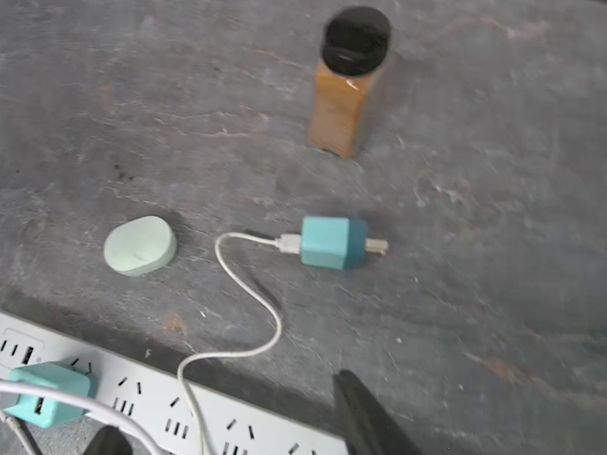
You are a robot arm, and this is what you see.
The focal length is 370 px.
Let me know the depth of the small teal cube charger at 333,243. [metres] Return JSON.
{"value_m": 0.299}
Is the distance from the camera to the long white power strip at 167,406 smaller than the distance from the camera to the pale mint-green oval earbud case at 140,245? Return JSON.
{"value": true}
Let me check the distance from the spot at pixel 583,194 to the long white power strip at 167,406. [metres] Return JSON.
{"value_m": 0.399}
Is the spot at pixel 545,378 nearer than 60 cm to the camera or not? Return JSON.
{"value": true}
